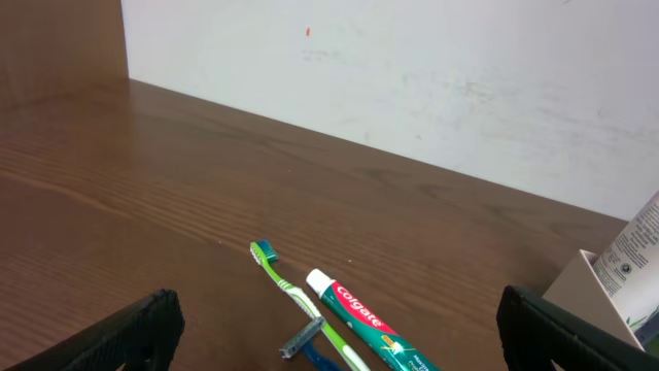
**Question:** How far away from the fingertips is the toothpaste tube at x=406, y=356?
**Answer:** About 0.200 m

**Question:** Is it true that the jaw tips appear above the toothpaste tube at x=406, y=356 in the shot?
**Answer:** Yes

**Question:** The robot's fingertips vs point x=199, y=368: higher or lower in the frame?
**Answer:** Higher

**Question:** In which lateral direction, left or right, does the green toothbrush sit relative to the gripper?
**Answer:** Left

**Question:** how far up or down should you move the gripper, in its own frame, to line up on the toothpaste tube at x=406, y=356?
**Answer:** Down 0.161 m

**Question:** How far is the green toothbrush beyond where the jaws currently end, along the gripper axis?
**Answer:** About 0.197 m

